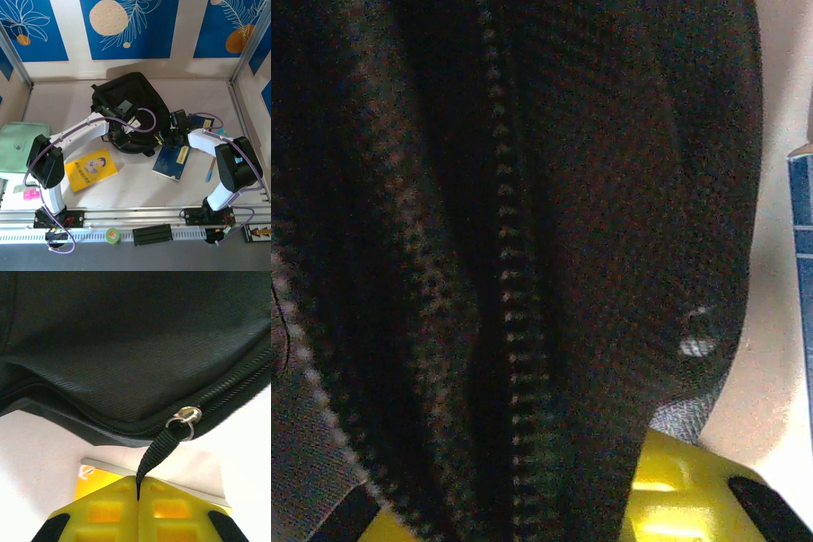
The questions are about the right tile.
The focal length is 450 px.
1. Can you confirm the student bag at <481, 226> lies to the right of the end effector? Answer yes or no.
no
